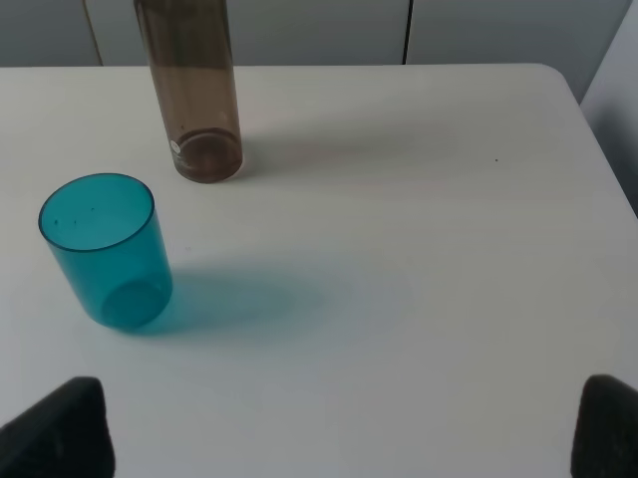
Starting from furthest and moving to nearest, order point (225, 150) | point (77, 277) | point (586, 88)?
point (586, 88)
point (225, 150)
point (77, 277)

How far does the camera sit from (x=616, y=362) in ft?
1.43

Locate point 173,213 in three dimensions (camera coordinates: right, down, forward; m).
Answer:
(-0.123, -0.023, 0.510)

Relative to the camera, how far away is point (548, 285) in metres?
0.48

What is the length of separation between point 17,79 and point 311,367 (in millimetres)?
432

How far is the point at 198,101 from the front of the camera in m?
0.47

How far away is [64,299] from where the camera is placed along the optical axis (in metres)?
0.45

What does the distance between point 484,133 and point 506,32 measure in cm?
22.8

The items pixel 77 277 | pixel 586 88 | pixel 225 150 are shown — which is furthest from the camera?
pixel 586 88

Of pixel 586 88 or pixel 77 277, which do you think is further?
pixel 586 88

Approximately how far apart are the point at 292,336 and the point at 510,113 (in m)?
0.34

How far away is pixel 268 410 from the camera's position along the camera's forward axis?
400 millimetres

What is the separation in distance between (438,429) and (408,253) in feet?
0.48

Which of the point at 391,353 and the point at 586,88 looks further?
the point at 586,88

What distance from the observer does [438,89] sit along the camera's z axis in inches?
24.96

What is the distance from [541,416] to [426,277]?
130mm

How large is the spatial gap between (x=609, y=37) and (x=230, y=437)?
67.2 centimetres

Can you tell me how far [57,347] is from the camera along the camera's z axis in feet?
1.40

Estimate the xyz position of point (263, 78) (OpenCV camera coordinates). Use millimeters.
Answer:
(-60, -169, 632)

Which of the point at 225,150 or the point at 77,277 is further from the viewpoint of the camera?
the point at 225,150

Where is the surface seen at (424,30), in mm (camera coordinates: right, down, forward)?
(125, -256, 744)

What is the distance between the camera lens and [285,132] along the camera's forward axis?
0.58m

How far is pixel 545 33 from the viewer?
752 mm
